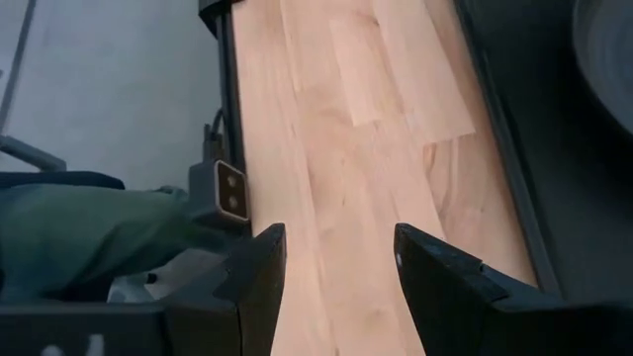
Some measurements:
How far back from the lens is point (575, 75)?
24.6 cm.
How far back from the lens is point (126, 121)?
158.9 cm.
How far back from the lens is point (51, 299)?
65.5 cm.
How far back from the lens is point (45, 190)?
70.5 cm.
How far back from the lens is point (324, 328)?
23.7 cm.
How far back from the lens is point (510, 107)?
25.1 cm.
